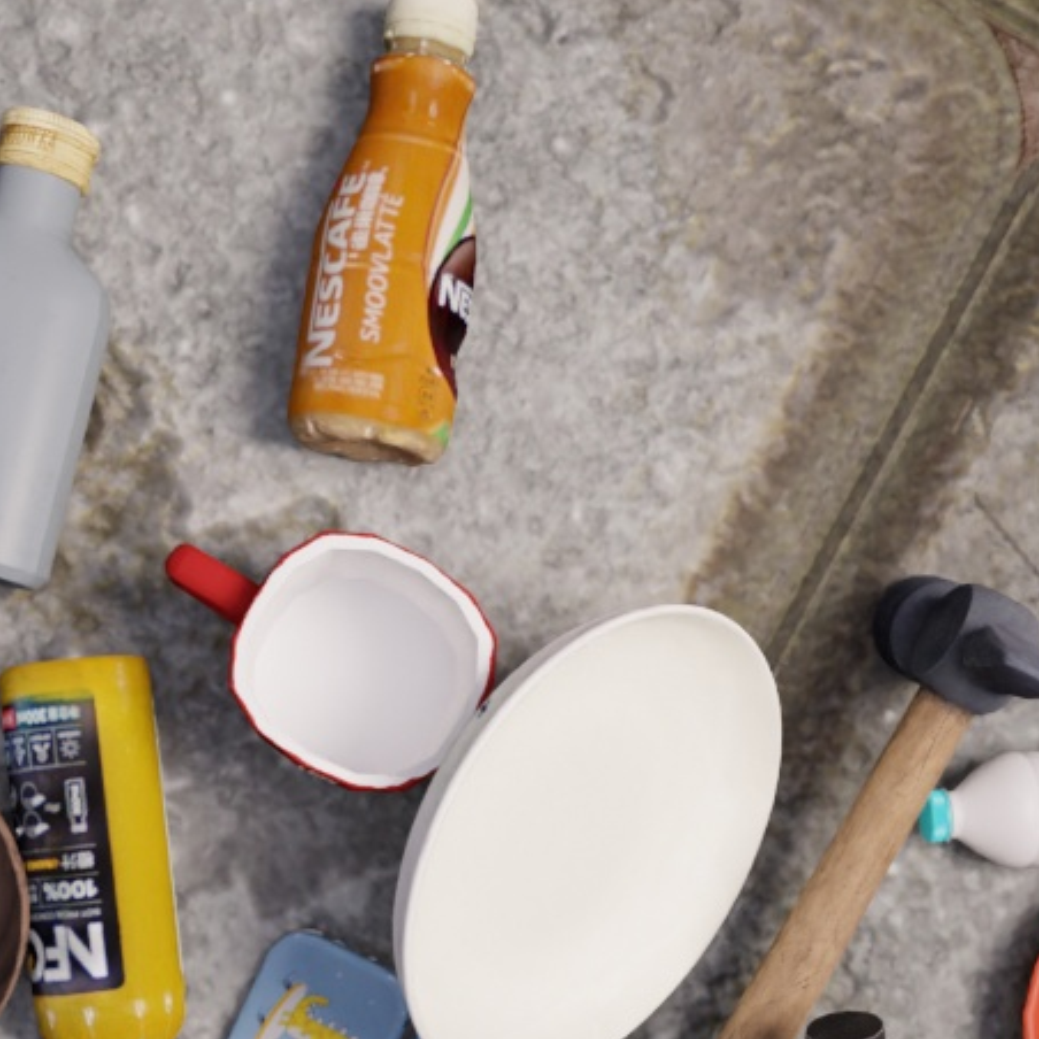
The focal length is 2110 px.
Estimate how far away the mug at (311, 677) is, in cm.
73.5
